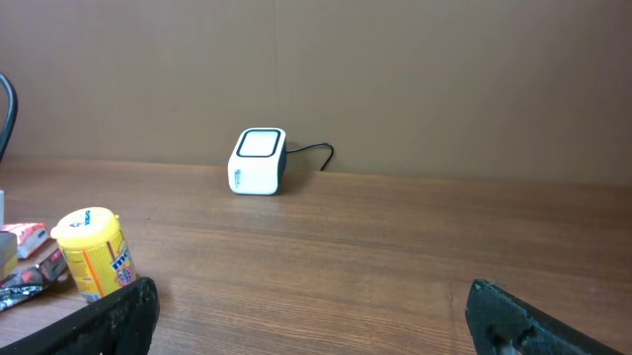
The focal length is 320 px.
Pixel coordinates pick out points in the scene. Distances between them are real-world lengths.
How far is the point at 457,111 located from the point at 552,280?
12.59 inches

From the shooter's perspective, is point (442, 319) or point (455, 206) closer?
point (442, 319)

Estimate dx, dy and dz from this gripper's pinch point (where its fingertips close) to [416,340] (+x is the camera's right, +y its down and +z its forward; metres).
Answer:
(0.096, 0.118, 0.200)

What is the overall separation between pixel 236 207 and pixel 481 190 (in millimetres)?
423

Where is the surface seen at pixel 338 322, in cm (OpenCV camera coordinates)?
(2.5, 14.5, 31.6)

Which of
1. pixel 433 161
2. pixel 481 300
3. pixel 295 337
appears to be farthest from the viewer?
pixel 433 161

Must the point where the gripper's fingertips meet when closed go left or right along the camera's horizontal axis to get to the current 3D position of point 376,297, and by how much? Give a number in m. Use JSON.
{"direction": "right", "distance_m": 0.069}

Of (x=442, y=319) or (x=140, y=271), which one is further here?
(x=140, y=271)

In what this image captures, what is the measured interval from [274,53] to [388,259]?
16.61 inches

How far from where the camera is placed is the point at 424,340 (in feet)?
0.967

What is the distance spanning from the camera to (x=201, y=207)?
536mm

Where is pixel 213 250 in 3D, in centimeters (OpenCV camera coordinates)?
(-13.3, 10.0, 42.7)

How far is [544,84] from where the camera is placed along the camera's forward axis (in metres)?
0.529

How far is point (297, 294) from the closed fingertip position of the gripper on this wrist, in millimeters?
275

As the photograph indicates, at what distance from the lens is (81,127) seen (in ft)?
2.478

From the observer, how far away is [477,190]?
0.558 metres

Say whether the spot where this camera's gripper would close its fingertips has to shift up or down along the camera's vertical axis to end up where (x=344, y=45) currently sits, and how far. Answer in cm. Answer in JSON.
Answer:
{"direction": "up", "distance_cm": 26.7}

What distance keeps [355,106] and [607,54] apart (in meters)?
0.401

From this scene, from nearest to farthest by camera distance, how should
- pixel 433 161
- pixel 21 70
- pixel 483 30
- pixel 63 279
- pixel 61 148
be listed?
pixel 63 279 → pixel 483 30 → pixel 433 161 → pixel 21 70 → pixel 61 148

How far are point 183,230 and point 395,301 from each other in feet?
1.038

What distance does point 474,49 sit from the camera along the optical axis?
52.8 cm

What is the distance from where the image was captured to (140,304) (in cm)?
8.6

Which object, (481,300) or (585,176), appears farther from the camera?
(585,176)

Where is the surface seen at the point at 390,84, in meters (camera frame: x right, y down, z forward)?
(0.140, -0.167, 0.579)

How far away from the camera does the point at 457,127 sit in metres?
0.587

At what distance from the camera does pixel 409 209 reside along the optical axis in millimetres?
510

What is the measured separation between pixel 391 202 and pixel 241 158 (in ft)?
0.878
